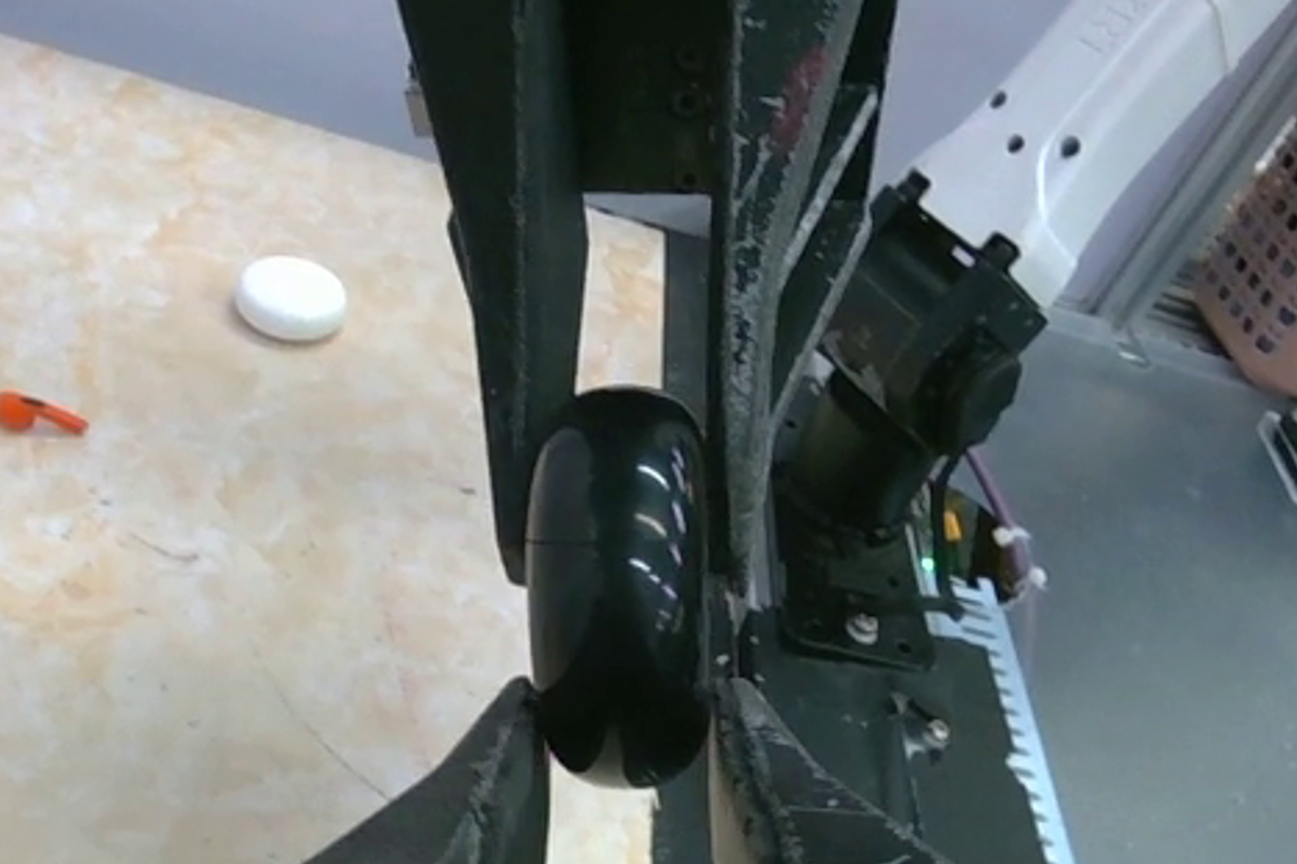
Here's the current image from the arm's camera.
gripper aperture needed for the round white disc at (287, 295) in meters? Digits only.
0.048
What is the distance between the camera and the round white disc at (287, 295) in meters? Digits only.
0.490
